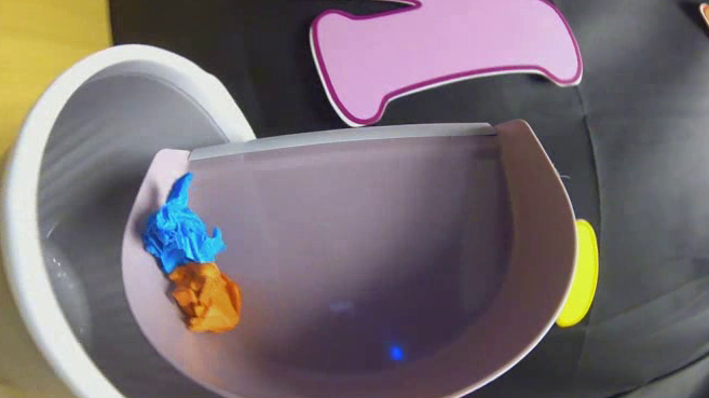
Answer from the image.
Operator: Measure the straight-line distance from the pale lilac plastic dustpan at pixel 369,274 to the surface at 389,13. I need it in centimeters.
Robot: Estimated: 32.6cm.
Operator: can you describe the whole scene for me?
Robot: a pale lilac dustpan-like scoop holds two crumpled pieces, one blue and one orange, over at its left side. a white round bin sits to the left, partly behind the scoop. a pink cutout with a darker border and a yellow rounded shape lie on the black surface around it.
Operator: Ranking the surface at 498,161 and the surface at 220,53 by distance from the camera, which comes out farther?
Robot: My answer is the surface at 220,53.
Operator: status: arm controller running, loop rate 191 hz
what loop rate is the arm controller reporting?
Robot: it's reporting a loop rate of 191 hz.
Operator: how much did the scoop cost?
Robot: can't tell from the photo
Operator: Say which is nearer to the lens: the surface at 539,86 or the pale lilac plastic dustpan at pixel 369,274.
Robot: Going with the pale lilac plastic dustpan at pixel 369,274.
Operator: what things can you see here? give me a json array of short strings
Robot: ["pale lilac scoop", "crumpled blue paper", "crumpled orange paper", "white round bin", "pink cutout shape", "yellow rounded shape", "black surface"]
